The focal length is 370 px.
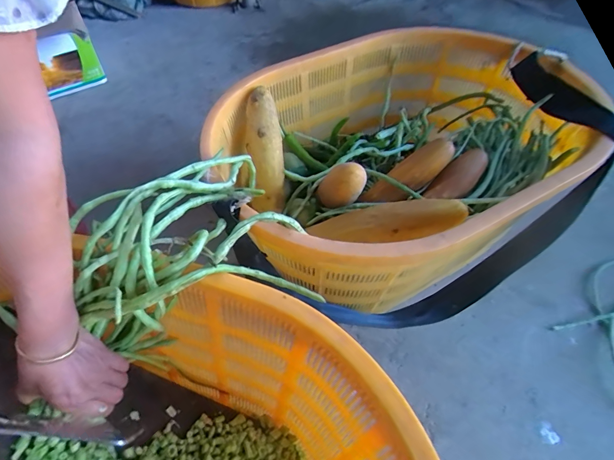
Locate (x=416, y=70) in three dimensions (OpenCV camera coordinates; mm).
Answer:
(209, -313, 745)

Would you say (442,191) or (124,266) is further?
(442,191)

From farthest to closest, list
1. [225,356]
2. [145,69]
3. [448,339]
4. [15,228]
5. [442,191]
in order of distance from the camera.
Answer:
[145,69] > [448,339] > [442,191] > [225,356] > [15,228]

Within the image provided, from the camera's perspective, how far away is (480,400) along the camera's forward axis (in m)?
0.604

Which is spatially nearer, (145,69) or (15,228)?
(15,228)

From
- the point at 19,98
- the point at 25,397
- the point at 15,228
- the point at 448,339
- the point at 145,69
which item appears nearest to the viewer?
the point at 19,98

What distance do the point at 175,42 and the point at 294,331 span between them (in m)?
1.318

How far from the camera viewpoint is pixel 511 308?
2.310 feet

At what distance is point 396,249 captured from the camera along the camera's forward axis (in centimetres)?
41.4

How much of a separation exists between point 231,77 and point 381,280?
3.219 ft

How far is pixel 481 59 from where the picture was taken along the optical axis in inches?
27.74

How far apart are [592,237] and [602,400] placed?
11.34 inches

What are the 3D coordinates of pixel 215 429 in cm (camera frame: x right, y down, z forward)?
(-12.6, 27.0, 48.8)

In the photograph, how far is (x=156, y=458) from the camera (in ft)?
1.437

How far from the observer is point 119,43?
47.98 inches

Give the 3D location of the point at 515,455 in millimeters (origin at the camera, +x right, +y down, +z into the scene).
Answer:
(297, 325, 564)

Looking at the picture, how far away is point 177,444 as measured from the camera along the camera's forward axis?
458mm

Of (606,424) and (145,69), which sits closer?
(606,424)

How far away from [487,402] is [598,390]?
0.196m

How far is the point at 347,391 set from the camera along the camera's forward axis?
0.364 meters

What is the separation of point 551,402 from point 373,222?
424 millimetres

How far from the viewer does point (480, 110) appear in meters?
0.765

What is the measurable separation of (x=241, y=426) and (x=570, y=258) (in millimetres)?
662
